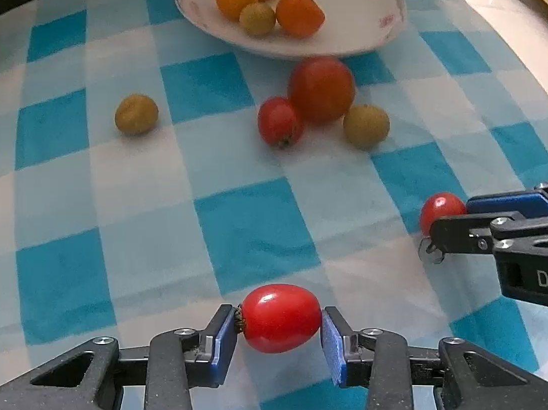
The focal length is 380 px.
In a re-render with exponential distance fog, which would show stronger contrast, the oval red tomato near x=280, y=316 or the yellow fruit near x=366, y=125?
Answer:
the oval red tomato
In a horizontally flipped copy of this photo, which side of the yellow fruit near x=366, y=125 would the oval red tomato near x=280, y=316 be on: left or right?
Answer:
right
Which direction, left or right, should a viewer glance to move from the oval red tomato near x=280, y=316 over to the yellow fruit near x=366, y=125 in this picture?
Answer:
right
